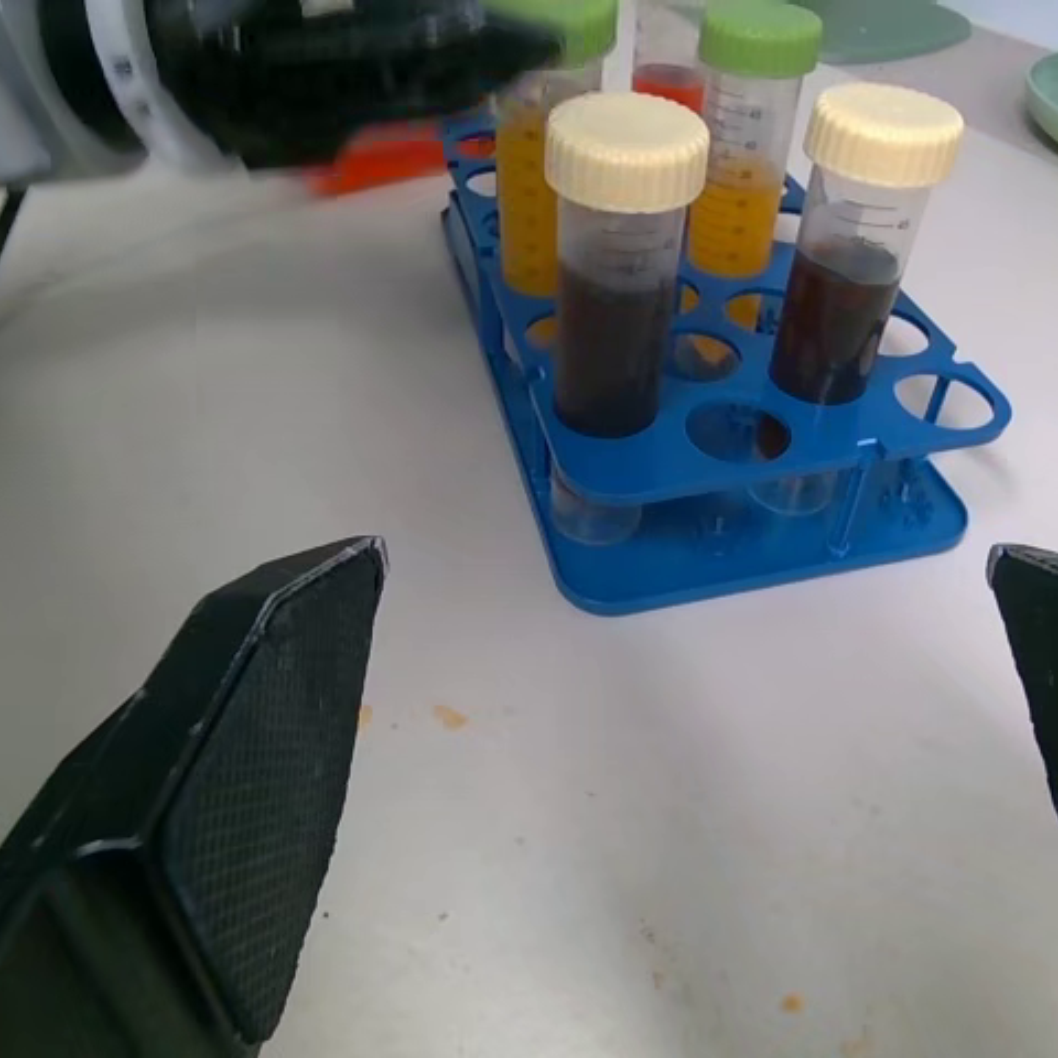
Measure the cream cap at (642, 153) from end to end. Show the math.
Real size ≈ 3.3 cm
Opposite edges: (545, 153), (706, 153)
Size in pixels = 706 - 545 = 161 px
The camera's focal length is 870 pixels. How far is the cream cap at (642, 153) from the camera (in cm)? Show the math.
Distance from the camera = focal length * real size / size in pixels = 870 * 3.3 / 161 = 17.8 cm
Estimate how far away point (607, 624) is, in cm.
23.6
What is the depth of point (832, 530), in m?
0.248
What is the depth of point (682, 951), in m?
0.176
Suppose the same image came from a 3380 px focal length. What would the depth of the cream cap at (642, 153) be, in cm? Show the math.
Distance from the camera = focal length * real size / size in pixels = 3380 * 3.3 / 161 = 69.3 cm
